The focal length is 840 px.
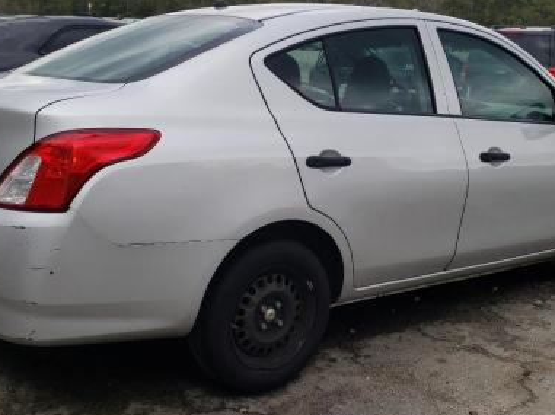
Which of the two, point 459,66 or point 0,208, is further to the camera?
point 459,66

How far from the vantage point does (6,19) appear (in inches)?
331

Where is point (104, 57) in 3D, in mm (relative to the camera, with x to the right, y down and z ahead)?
(-800, -693, 3891)

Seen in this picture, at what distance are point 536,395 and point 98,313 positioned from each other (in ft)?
6.51

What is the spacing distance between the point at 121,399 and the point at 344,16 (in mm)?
2014

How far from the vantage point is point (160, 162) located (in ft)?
10.2

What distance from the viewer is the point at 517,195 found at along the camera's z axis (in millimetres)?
4515

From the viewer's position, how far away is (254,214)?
334 cm

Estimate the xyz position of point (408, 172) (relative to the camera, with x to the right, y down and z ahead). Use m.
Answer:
(0.61, -0.16, 3.92)

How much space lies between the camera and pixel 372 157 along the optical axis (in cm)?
378

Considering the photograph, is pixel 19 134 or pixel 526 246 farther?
pixel 526 246

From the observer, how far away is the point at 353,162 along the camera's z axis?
370cm

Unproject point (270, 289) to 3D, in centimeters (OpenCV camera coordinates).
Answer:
(-3, 34, 353)

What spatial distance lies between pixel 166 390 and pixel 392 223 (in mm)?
1269

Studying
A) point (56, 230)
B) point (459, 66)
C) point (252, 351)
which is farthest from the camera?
point (459, 66)

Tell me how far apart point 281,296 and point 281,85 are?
90 cm

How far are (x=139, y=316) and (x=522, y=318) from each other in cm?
250

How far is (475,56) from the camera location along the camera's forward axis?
456 centimetres

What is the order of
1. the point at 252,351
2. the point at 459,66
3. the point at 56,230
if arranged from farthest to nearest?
the point at 459,66, the point at 252,351, the point at 56,230

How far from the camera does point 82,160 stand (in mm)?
2992

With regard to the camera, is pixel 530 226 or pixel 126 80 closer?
pixel 126 80

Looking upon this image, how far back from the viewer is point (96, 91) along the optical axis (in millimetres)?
3291

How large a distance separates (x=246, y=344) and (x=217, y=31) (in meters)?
1.39
